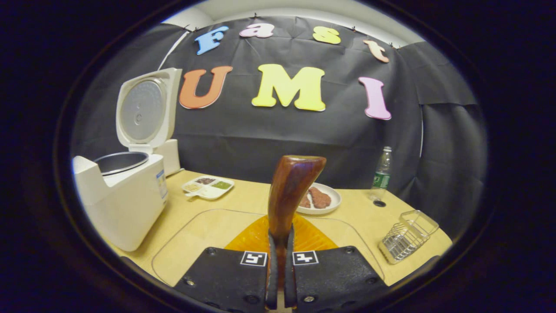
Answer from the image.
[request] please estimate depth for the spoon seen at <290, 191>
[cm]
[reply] Roughly 8.5 cm.
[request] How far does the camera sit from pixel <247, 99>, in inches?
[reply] 24.3 in or so.
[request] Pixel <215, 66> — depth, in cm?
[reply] I'd say 54.9 cm.
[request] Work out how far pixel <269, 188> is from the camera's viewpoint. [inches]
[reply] 20.5 in from the camera.
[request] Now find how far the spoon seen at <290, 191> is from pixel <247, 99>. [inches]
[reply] Estimated: 26.1 in.
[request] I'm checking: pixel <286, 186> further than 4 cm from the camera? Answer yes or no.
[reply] Yes
